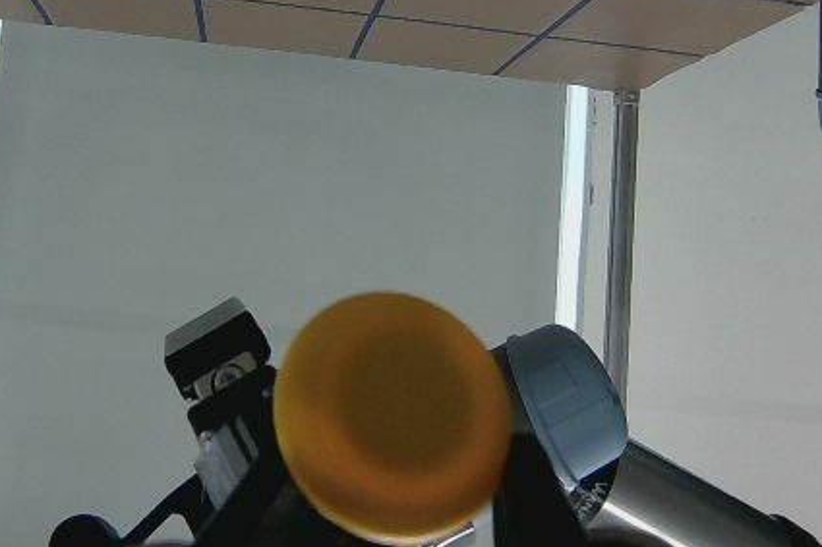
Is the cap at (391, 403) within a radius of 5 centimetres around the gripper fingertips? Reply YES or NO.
YES.
